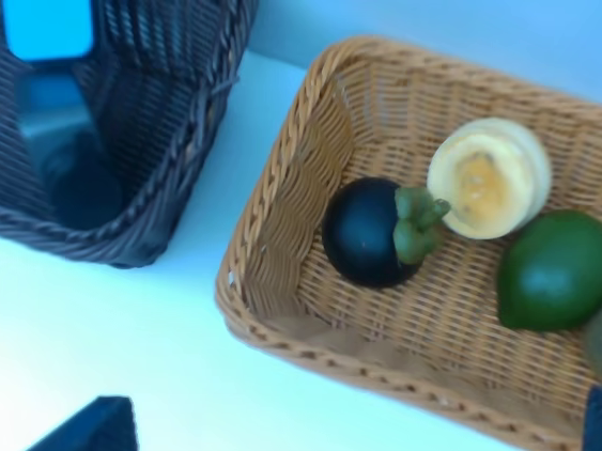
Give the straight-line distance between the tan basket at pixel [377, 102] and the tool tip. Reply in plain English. 32.3 cm away.
